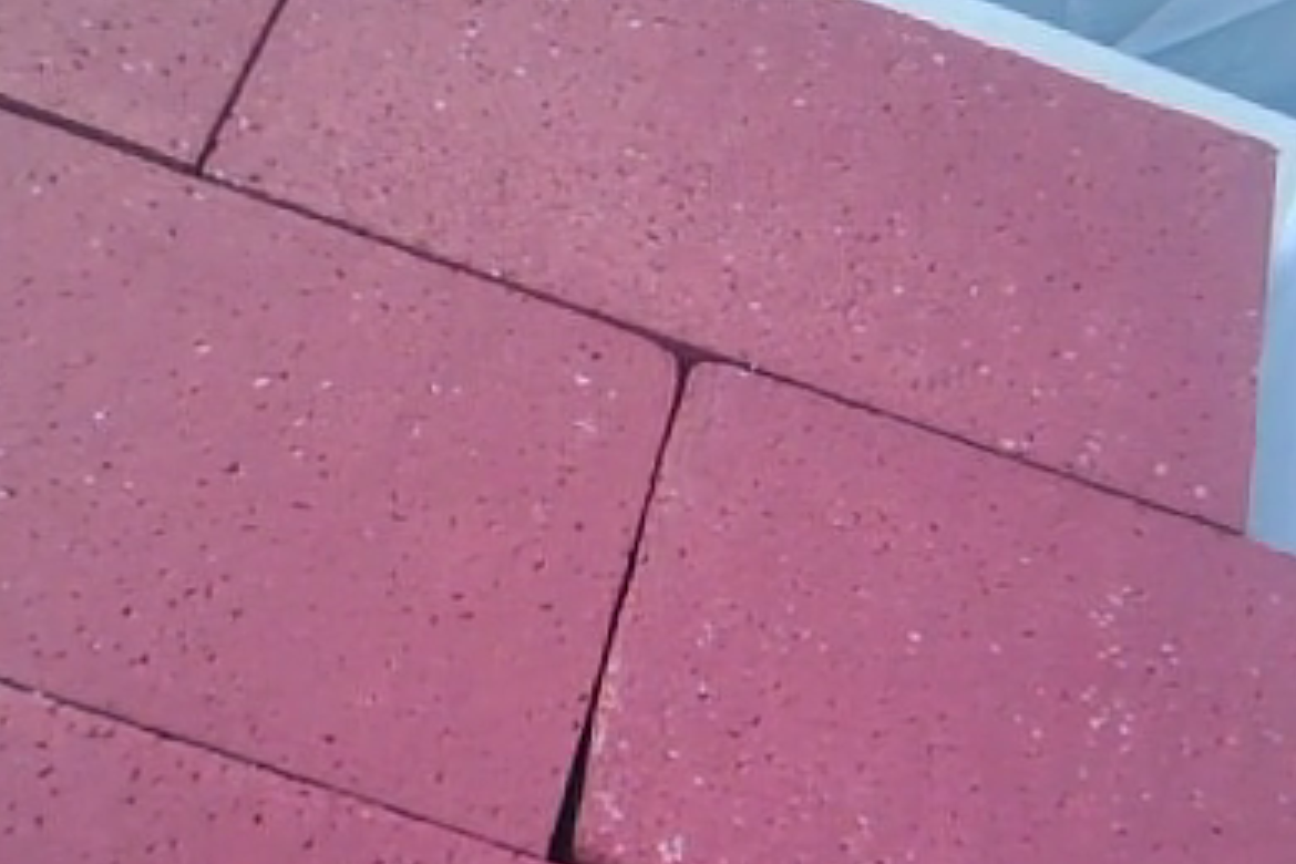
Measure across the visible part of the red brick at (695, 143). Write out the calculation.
Physical size ≈ 23.1 cm
Edge pixels: (293, 0), (1257, 343)
Apparent size = √((1257 - 293)² + (343 - 0)²) = 1023 px
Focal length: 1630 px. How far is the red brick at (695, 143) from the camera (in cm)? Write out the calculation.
Distance from the camera = focal length · physical size / apparent size = 1630 · 23.1 / 1023 = 36.8 cm
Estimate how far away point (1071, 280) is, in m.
0.373
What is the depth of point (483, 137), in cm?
36.1
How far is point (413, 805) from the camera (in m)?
0.293
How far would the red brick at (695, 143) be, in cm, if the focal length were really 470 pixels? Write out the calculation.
Distance from the camera = focal length · physical size / apparent size = 470 · 23.1 / 1023 = 10.6 cm
